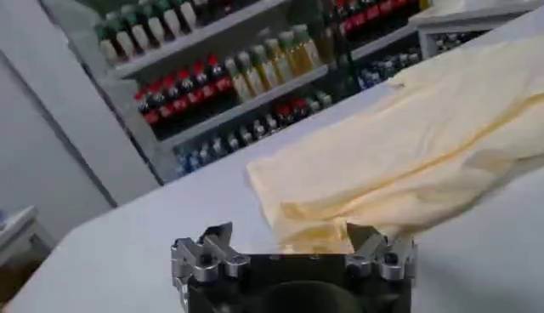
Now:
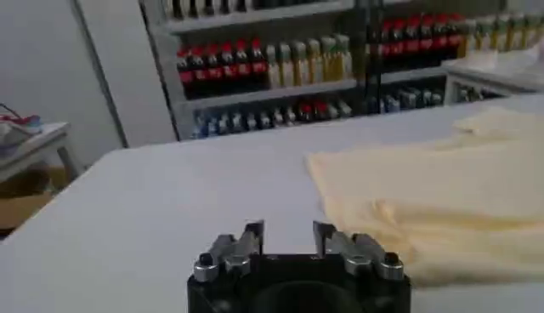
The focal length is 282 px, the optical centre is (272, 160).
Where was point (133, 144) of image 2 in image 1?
[123, 201]
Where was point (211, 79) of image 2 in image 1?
[177, 112]
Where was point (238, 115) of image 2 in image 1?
[217, 139]
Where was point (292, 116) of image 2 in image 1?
[273, 122]
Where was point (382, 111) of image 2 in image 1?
[363, 88]
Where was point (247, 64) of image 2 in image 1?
[210, 84]
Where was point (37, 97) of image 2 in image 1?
[11, 185]
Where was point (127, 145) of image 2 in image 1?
[118, 205]
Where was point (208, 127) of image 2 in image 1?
[190, 161]
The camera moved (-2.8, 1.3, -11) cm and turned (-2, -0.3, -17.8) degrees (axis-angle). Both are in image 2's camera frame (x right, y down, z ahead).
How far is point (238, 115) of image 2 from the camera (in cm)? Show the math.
Match in image 1: (217, 139)
Lens distortion: small
With the camera's turn undone = (217, 139) rotated by (2, 0.3, 17.8) degrees = (229, 114)
Shift in x = 229 - 238 = -9 px, too small to triangulate
Estimated depth: about 155.5 cm
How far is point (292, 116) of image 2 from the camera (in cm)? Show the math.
Match in image 1: (273, 122)
Lens distortion: small
With the camera's turn undone = (273, 122) rotated by (2, 0.3, 17.8) degrees = (288, 114)
Shift in x = 288 - 292 = -4 px, too small to triangulate
Estimated depth: about 148.8 cm
